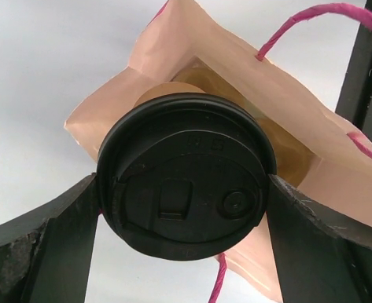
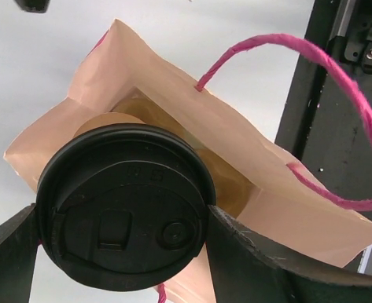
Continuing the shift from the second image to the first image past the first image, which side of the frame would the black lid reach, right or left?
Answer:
Right.
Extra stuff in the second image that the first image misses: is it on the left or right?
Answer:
Right.
